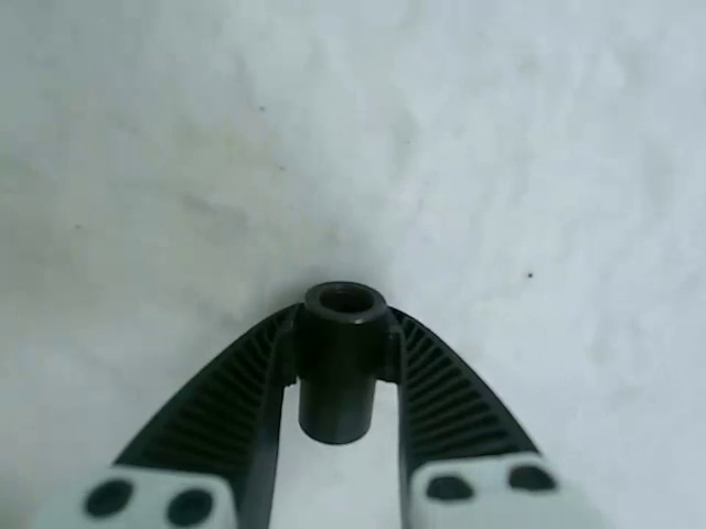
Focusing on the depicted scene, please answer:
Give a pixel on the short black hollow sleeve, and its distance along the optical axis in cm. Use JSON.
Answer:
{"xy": [340, 376], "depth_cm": 11.7}

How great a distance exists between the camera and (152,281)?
126 mm

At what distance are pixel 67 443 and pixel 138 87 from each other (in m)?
0.097

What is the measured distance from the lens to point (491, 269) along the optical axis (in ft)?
0.437

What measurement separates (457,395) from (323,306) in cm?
3.7

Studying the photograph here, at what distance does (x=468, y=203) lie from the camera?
128mm

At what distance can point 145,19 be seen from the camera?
0.109 m

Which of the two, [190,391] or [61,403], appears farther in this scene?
[61,403]

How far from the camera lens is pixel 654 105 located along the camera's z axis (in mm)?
125

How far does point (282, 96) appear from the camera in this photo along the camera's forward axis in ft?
0.382

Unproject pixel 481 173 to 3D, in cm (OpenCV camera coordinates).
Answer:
(3.0, -2.3, 12.6)

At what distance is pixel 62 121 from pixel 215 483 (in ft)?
0.294

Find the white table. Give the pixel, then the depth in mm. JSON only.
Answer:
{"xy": [167, 132], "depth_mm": 116}

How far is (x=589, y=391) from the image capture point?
0.480ft

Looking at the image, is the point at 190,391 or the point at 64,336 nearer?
the point at 190,391

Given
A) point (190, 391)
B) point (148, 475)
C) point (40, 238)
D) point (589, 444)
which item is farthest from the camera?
point (589, 444)

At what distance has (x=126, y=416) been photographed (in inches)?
5.36

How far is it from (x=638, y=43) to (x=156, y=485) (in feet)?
0.451

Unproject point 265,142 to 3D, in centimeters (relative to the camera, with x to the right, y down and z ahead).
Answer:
(-2.3, -2.9, 11.9)
